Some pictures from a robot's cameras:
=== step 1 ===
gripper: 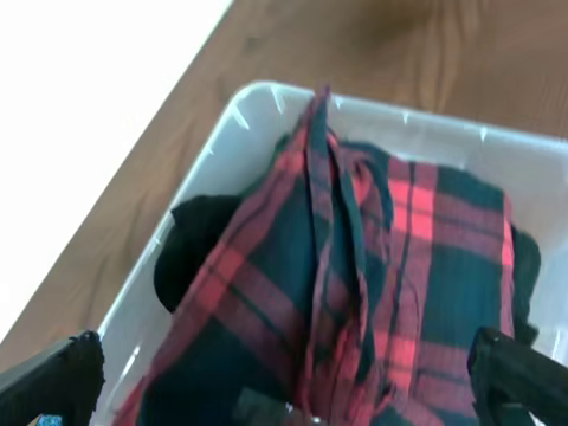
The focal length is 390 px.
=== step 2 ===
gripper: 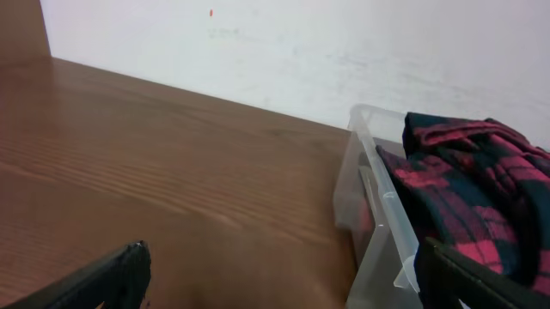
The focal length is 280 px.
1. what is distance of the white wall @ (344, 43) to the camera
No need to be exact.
Approx. 21 in.
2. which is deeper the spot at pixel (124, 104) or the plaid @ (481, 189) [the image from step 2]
The spot at pixel (124, 104).
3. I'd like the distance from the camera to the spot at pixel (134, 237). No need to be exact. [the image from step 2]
Approx. 11 in.
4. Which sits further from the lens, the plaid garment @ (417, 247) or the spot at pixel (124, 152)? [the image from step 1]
The spot at pixel (124, 152).
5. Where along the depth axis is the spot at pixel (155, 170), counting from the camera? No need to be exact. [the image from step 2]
Approx. 15 in.
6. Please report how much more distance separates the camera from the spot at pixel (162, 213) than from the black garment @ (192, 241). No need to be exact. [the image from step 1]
Approx. 8 in.
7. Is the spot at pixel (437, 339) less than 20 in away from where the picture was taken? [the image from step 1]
Yes.
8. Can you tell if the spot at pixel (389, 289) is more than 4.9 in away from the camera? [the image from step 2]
Yes.
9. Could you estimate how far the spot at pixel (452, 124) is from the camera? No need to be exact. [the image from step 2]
Approx. 10 in.
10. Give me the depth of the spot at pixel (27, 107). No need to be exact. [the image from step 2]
Approx. 17 in.
